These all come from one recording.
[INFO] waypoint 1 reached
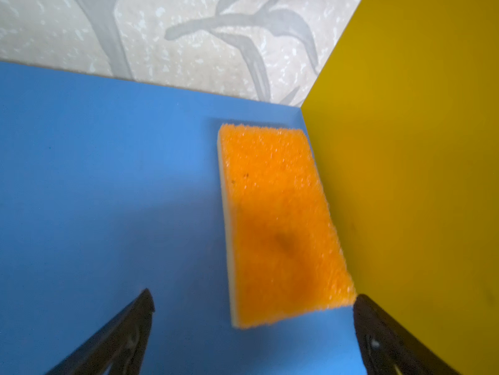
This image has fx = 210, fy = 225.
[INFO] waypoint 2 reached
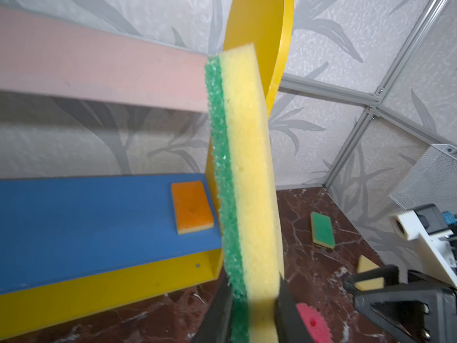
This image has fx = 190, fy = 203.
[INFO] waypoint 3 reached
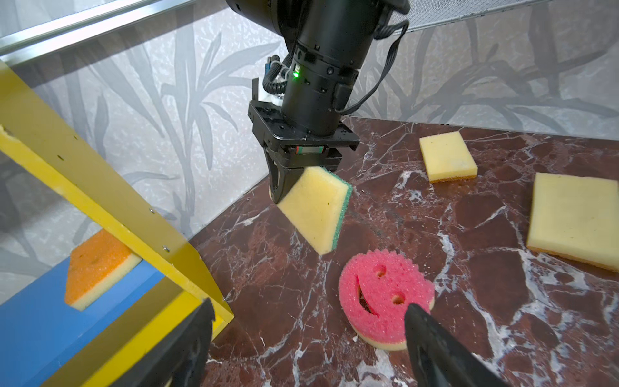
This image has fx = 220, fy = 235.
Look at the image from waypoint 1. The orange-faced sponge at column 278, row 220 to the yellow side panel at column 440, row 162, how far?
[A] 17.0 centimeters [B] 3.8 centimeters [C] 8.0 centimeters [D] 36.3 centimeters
C
